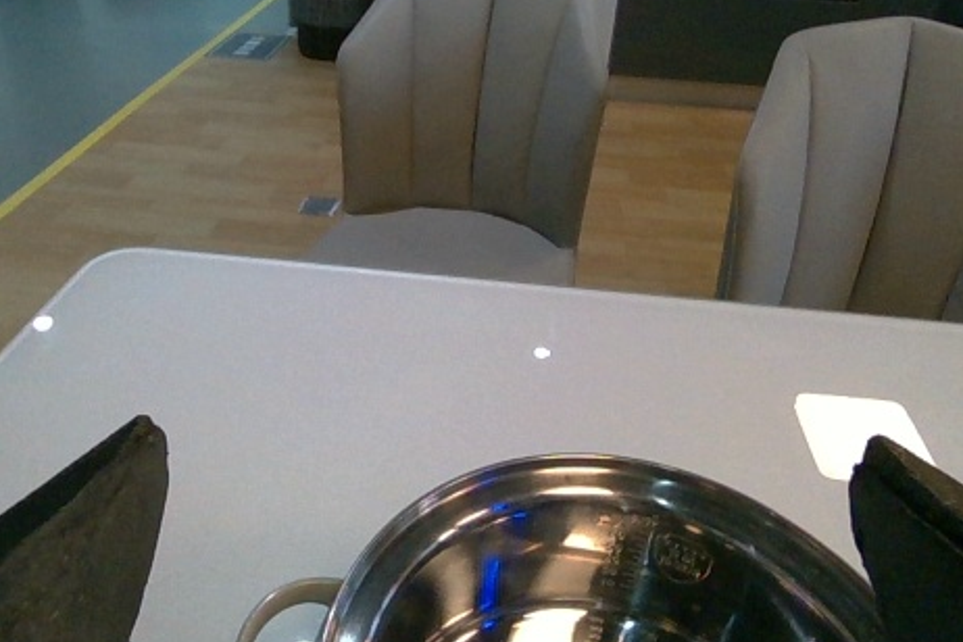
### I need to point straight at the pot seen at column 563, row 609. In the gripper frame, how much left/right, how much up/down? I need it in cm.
Right: 5.8 centimeters, down: 27.8 centimeters.

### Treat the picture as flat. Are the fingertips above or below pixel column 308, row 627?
Above.

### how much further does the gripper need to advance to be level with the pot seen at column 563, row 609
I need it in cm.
~19.6 centimeters.

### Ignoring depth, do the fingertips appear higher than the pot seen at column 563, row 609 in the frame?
Yes.

